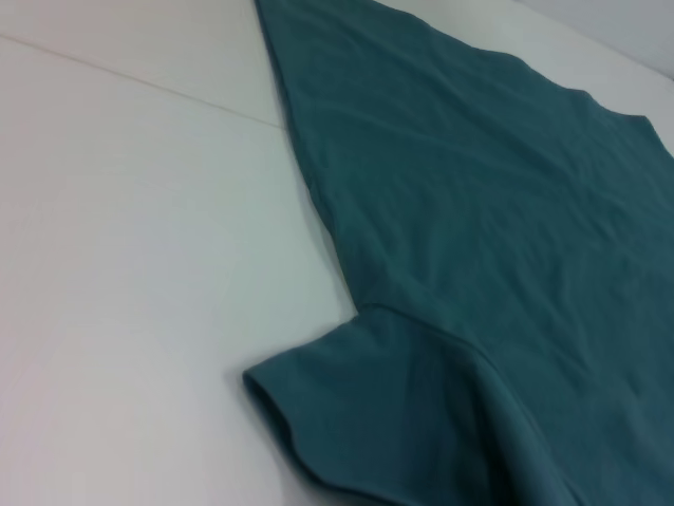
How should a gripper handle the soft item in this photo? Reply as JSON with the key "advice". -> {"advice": "Pinch it gently by an edge, lift slowly, and smooth out any folds when laying it back down."}
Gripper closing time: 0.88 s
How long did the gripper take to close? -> The gripper took 0.88 s to close.
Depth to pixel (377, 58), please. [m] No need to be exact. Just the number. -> 0.53
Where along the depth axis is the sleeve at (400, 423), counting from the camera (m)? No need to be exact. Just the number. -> 0.25
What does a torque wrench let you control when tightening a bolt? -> The amount of torque applied
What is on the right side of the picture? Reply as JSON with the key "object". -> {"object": "dark teal cloth, likely a shirt"}
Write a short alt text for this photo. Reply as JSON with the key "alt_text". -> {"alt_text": "A dark teal fabric item, likely a shirt, spread out on a plain white surface."}
